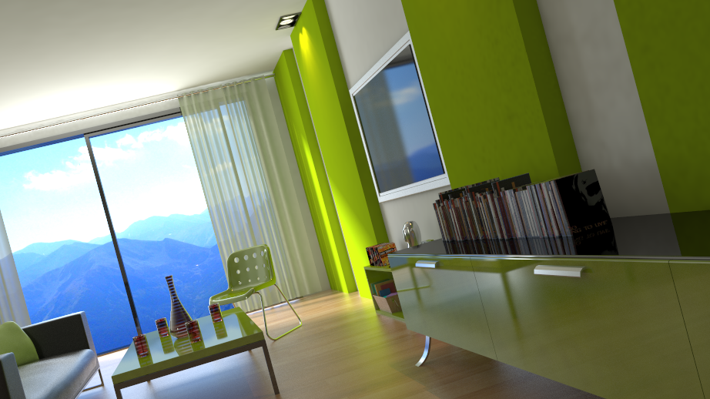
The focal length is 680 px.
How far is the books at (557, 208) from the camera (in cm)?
238.6
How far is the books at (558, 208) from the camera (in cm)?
235.1
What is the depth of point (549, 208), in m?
2.405
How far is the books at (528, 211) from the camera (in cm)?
261.1
